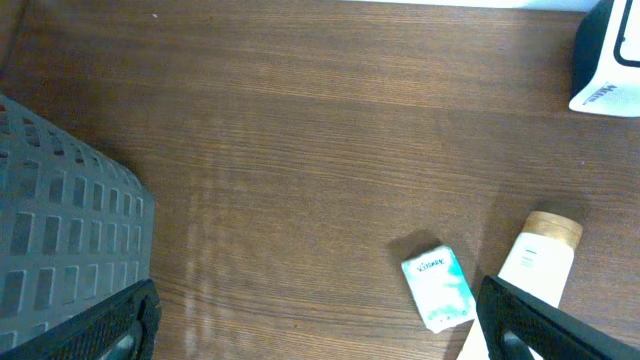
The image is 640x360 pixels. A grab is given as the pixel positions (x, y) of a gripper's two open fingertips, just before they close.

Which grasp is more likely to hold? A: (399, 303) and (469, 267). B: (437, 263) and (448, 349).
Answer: A

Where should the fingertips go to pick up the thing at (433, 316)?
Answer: [[402, 299], [467, 275]]

